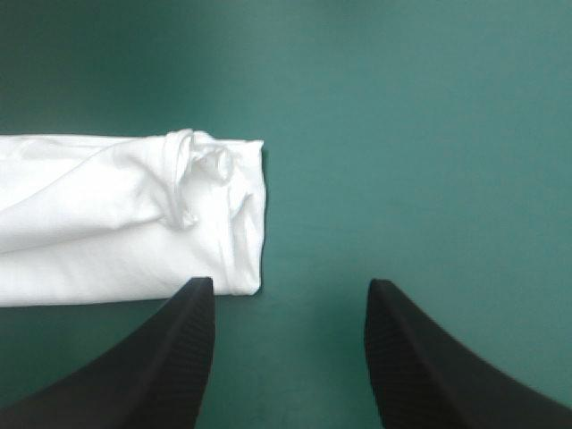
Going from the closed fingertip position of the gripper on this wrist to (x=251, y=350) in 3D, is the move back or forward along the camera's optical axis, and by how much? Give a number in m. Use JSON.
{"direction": "forward", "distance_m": 0.167}

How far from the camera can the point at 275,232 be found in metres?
0.306

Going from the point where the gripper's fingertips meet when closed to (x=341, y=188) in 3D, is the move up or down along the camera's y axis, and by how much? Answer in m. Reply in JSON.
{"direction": "up", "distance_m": 0.036}

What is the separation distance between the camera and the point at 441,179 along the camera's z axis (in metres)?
0.298

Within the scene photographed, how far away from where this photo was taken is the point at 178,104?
34.4cm

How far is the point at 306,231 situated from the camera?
11.95 inches

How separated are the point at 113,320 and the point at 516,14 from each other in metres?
0.359

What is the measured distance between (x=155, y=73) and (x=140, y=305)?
0.179 metres

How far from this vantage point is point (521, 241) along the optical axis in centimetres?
28.0

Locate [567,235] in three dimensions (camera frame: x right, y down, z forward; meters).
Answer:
(0.175, 0.026, 0.276)

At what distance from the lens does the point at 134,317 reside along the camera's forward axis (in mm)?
306

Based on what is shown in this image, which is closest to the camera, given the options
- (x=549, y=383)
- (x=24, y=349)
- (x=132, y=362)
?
(x=132, y=362)

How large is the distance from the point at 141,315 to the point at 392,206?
7.35 inches

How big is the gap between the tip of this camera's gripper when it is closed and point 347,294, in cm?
17.4

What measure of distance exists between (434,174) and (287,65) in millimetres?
137

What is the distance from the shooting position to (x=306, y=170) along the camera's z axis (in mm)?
315

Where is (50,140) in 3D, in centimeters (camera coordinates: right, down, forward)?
(-18.4, -4.2, 35.0)

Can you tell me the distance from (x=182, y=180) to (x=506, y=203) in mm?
217

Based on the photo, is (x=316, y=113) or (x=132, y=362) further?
(x=316, y=113)

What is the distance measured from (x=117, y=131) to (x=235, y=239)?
0.130m

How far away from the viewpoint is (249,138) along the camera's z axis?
32.8 centimetres

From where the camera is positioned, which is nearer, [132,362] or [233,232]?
[132,362]

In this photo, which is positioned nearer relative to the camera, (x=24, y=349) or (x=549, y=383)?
(x=549, y=383)

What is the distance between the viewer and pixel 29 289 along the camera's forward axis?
1.055 feet

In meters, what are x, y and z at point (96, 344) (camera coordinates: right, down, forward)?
(-0.129, 0.104, 0.306)

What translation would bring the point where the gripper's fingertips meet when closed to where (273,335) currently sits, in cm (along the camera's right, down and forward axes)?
(-0.9, 6.1, 16.7)

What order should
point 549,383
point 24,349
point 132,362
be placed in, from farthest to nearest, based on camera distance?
point 24,349, point 549,383, point 132,362
